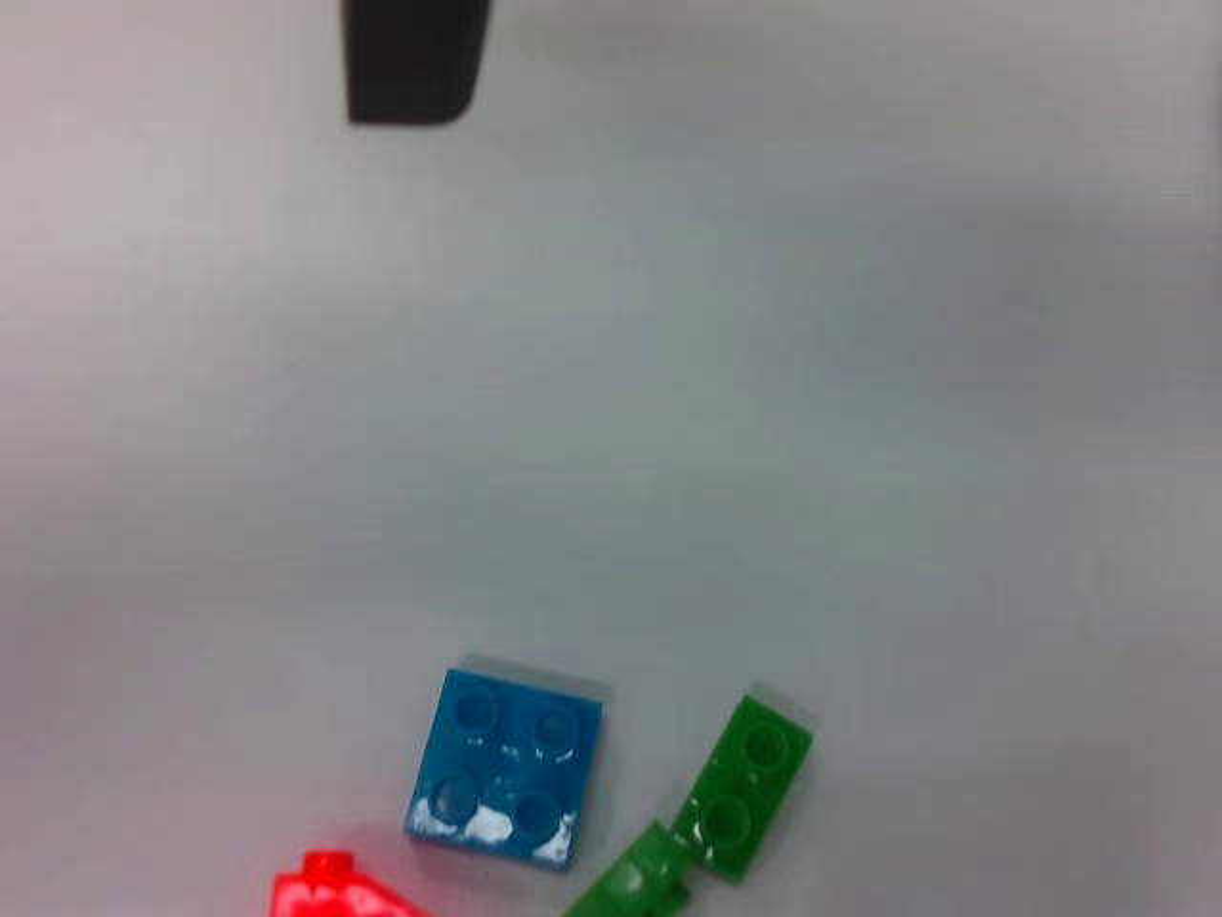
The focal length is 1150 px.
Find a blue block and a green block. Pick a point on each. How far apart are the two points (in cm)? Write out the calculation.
Blue block: pixel (506, 763), depth ≈ 21.7 cm
Green block: pixel (728, 812), depth ≈ 21.5 cm
Gap across the image ≈ 4.2 cm
Depth gap = 21.7 − 21.5 = 0.2 cm
Straight-line distance = √(gap across the image² + depth gap²) = √(4.2² + 0.2²) = 4.2 cm
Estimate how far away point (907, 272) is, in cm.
27.4
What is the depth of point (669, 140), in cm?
28.9
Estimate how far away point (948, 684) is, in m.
0.23
